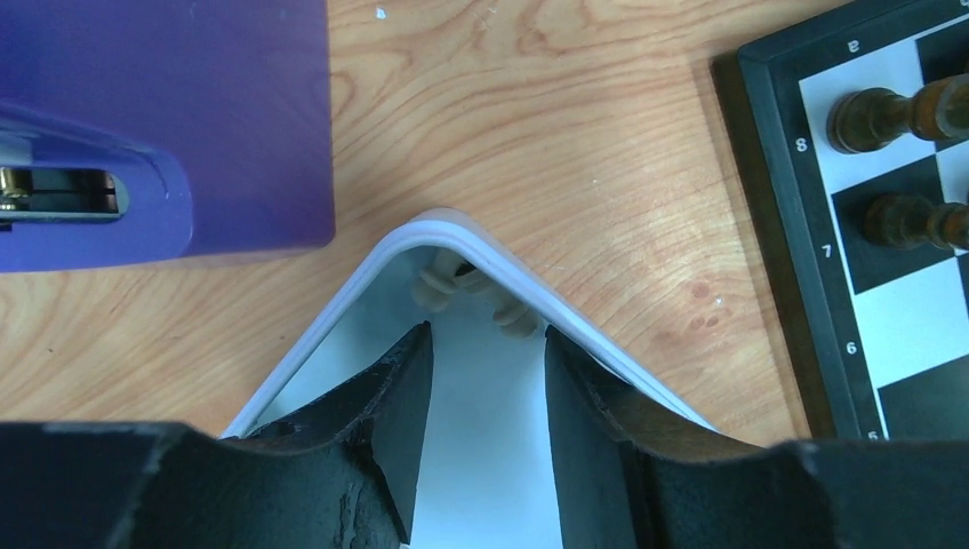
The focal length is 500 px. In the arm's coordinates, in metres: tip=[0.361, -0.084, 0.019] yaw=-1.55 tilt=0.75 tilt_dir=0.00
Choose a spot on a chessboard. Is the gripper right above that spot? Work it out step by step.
Chessboard: pixel (870, 286)
Going straight down, the gripper lands at: (488, 332)
Offset right in the picture ≈ 0.111 m
Offset up in the picture ≈ 0.018 m
Picture right, in the arm's axes = (cos(yaw), sin(yaw)) = (cos(-1.55), sin(-1.55)) = (0.021, -1.000)
Picture up, in the arm's axes = (-sin(yaw), cos(yaw)) = (1.000, 0.021)
Move = offset right × picture right + offset up × picture up = 0.111 × (0.021, -1.000) + 0.018 × (1.000, 0.021) = (0.020, -0.111) m
Target = tip + move = (0.361, -0.084) + (0.020, -0.111) = (0.381, -0.195) m
Distance to move = √(0.020² + (-0.111)²) = 0.113 m
Lined up (within 0.02 m)? 0.113 ≥ 0.02, so no
